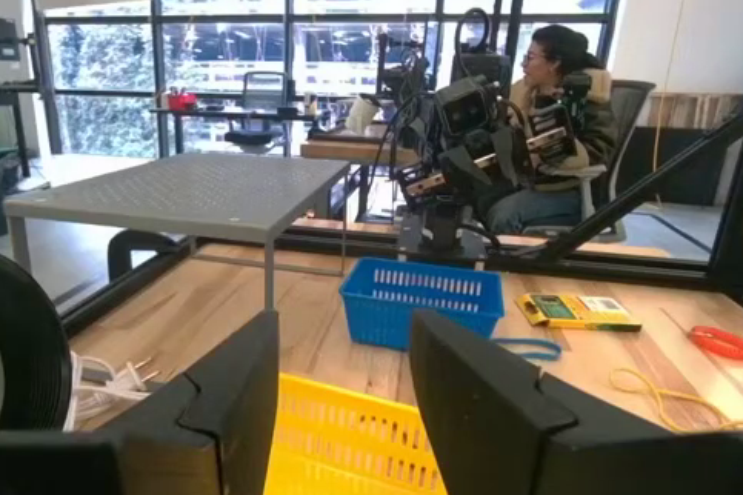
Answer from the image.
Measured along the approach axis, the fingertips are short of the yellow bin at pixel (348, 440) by 7 inches.
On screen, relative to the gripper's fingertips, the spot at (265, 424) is lower.
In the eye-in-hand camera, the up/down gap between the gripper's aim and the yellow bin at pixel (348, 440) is 7 inches down.
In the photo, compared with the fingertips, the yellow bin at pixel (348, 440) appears lower.
